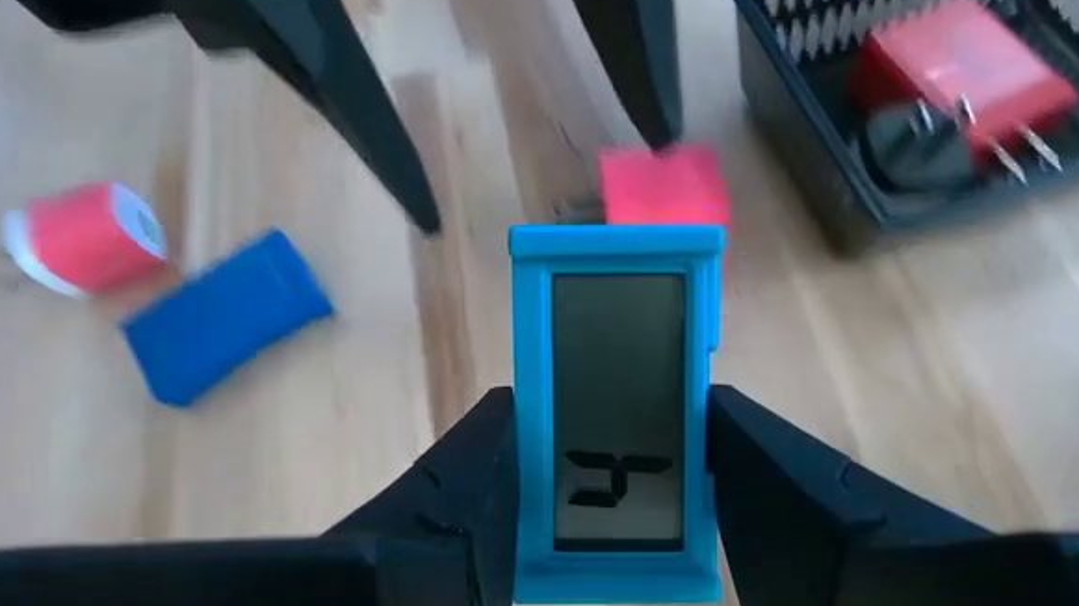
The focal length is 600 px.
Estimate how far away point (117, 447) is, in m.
0.206
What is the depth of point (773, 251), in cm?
21.7
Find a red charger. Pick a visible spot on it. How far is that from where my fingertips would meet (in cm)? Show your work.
Where the fingertips would meet: at (623, 411), depth ≈ 10.9 cm
Red charger: at (948, 58), depth ≈ 20.7 cm
Forward = object depth - fingertip depth = 20.7 - 10.9 = 9.8 cm
Right of the fingertips ≈ 12.2 cm
Down from the fingertips ≈ -10.5 cm
Distance = √(forward² + right² + down²) = √(9.8² + 12.2² + (-10.5)²) = 18.8 cm
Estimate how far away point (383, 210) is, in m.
0.235
